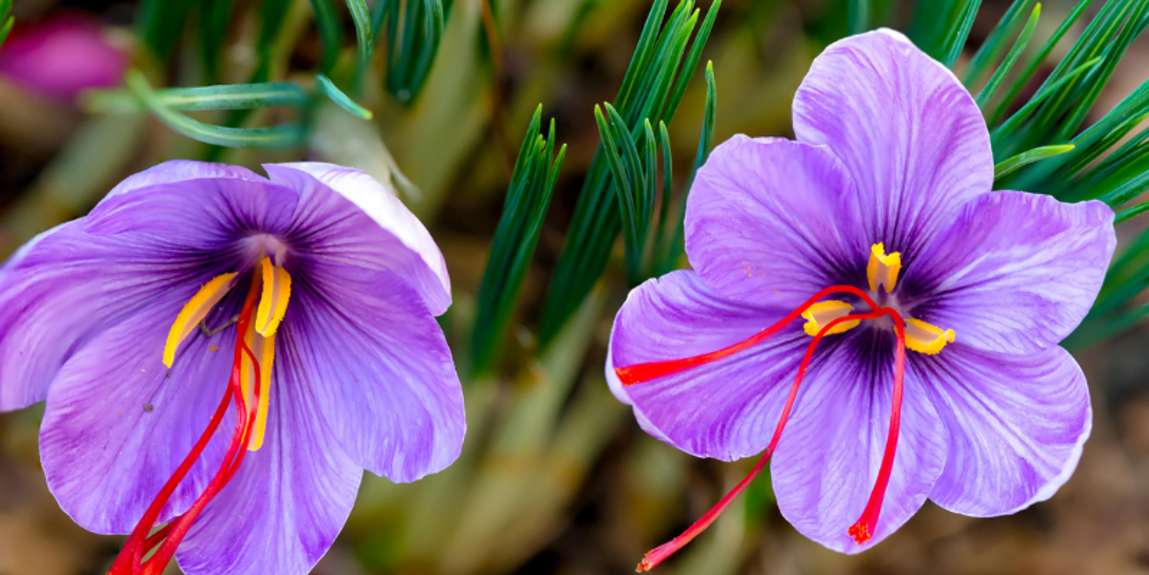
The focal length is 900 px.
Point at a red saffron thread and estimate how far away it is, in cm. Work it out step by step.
Pixel: (715, 355)
Edges: (624, 384), (865, 292)
Size in the image = √((865 - 624)² + (384 - 292)²) = 258 px
True size ≈ 2.3 cm
Depth = focal length × true size / size in the image = 900 × 2.3 / 258 = 8.0 cm
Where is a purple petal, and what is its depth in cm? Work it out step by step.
Pixel: (135, 419)
Edges: (75, 519), (230, 295)
Size in the image = √((230 - 75)² + (519 - 295)²) = 272 px
True size ≈ 2.8 cm
Depth = focal length × true size / size in the image = 900 × 2.8 / 272 = 9.3 cm
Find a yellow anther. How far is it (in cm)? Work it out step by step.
Pixel: (196, 312)
Edges: (164, 364), (227, 273)
Size in the image = √((227 - 164)² + (364 - 273)²) = 111 px
True size ≈ 1.1 cm
Depth = focal length × true size / size in the image = 900 × 1.1 / 111 = 8.9 cm
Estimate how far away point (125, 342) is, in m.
0.09
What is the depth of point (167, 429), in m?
0.09
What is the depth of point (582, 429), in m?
0.14
